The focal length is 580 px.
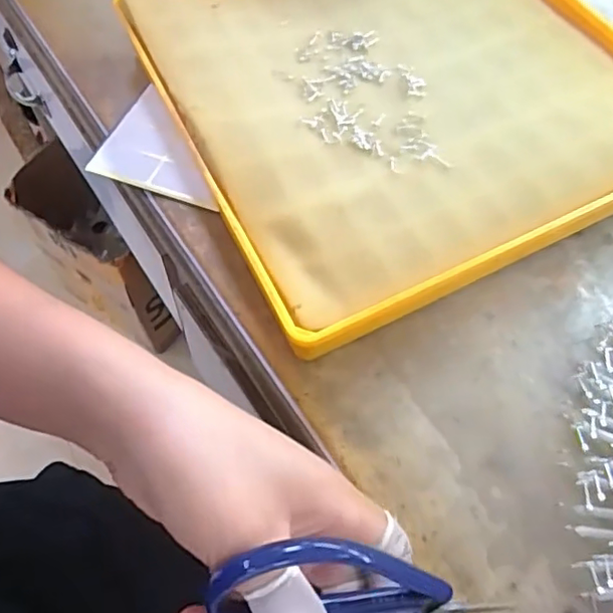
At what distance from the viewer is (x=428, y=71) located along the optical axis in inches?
13.73

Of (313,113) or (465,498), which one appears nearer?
(465,498)

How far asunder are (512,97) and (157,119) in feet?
0.716

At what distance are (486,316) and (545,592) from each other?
0.123 metres

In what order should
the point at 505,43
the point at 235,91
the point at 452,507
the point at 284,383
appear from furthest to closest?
the point at 505,43
the point at 235,91
the point at 284,383
the point at 452,507

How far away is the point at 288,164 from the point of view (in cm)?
30.3

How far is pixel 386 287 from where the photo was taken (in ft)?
0.912

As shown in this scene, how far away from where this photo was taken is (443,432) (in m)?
0.276

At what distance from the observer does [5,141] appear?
1357 millimetres

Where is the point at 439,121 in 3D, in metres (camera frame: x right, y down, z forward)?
(0.078, -0.108, 0.331)

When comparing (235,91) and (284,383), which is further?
(235,91)

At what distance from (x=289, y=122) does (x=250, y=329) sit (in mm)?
118

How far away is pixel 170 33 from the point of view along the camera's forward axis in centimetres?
33.6

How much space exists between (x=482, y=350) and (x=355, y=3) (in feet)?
0.821

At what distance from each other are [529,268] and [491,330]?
0.046 meters

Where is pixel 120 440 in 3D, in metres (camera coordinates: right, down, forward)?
(-0.066, 0.047, 0.212)

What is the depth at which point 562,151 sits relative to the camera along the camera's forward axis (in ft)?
1.034

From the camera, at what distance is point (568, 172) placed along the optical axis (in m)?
0.308

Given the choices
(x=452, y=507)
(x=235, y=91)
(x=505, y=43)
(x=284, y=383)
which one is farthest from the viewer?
(x=505, y=43)

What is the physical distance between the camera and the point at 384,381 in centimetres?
28.5

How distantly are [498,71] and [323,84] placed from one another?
0.108 m

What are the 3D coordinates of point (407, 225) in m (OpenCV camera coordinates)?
(0.052, -0.042, 0.299)

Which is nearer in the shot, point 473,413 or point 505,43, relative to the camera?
point 473,413
